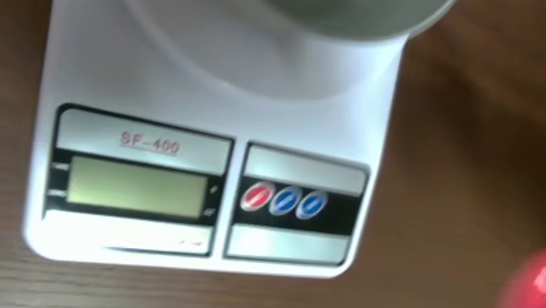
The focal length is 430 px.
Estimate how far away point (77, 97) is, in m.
0.157
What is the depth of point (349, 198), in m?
0.223
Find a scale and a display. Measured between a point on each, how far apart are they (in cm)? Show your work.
Scale: at (214, 116), depth ≈ 18.1 cm
Display: at (108, 183), depth ≈ 17.0 cm
Difference in the image plane ≈ 4.9 cm
Depth difference = 18.1 − 17.0 = 1.1 cm
Distance = √(difference in the image plane² + depth difference²) = √(4.9² + 1.1²) = 5.0 cm
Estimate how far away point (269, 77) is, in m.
0.175
